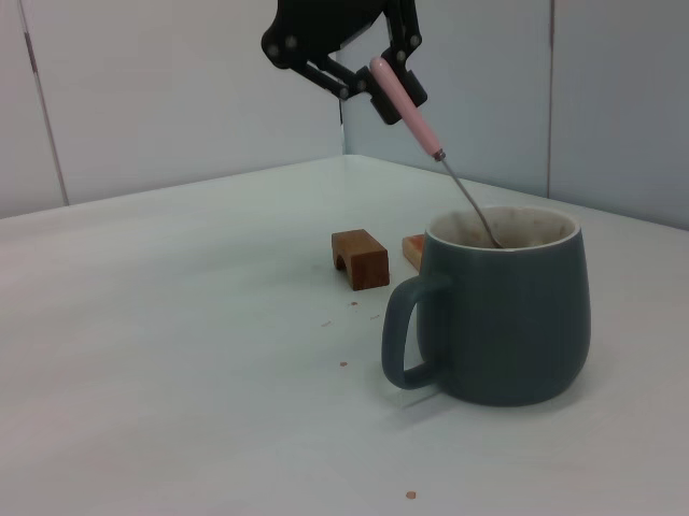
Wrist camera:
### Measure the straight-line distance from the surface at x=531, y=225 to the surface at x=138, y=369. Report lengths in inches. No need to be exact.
~10 inches

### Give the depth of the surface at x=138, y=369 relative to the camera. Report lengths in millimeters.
~411 millimeters

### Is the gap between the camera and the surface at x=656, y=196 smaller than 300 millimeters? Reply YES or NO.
NO

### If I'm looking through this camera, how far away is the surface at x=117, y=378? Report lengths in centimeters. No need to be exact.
~40 centimeters

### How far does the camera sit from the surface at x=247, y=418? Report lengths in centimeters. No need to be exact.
~35 centimeters

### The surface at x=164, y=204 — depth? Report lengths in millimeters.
~799 millimeters

